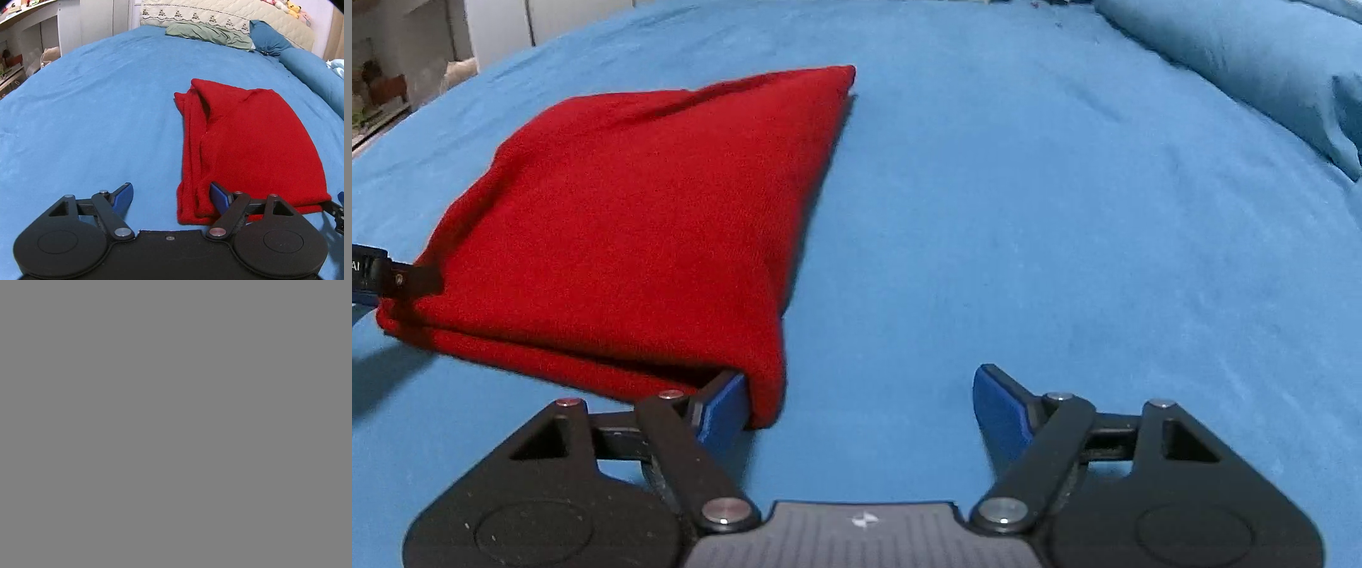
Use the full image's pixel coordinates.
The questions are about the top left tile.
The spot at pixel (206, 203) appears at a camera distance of 124 millimetres.
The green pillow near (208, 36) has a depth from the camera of 847 millimetres.
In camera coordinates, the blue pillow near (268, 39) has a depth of 925 millimetres.
